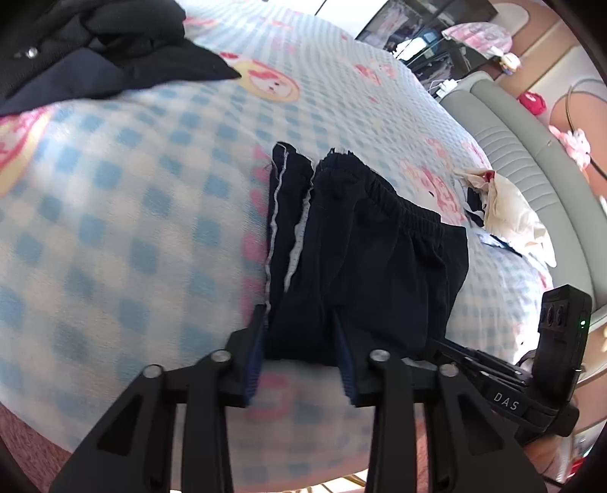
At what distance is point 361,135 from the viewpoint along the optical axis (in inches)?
10.93

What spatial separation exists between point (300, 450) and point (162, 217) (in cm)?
14.3

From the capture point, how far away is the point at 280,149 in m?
0.147

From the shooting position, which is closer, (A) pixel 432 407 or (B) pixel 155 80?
(A) pixel 432 407

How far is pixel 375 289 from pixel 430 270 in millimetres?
74

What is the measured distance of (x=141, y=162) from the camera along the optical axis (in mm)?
97

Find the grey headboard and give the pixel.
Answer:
[531, 159]

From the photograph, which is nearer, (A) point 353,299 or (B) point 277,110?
(A) point 353,299

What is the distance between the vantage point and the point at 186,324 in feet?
0.294

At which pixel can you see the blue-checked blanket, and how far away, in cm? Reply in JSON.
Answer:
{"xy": [133, 213], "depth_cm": 9.0}

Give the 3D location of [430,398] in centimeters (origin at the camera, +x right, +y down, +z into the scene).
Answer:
(4.7, 5.2, 6.1)

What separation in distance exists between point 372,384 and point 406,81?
1.193m

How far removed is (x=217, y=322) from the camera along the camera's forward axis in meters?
0.097

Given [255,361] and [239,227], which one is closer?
[255,361]

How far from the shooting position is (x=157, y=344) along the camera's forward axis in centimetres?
7.9

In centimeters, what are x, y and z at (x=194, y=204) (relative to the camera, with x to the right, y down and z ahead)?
(-5.3, -2.4, 11.1)

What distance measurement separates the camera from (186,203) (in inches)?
4.26

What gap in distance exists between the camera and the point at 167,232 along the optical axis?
0.098 m

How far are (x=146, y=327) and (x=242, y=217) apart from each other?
0.076 metres
